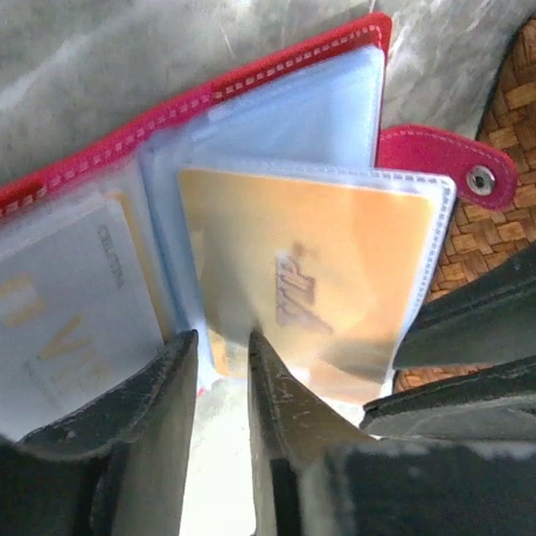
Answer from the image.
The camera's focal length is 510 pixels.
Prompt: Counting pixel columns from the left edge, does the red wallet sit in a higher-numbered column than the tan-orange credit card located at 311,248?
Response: yes

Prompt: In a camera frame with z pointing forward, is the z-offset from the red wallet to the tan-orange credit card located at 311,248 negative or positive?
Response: negative

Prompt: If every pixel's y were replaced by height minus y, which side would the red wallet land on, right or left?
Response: right

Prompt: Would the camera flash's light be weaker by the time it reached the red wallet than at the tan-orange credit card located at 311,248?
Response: yes

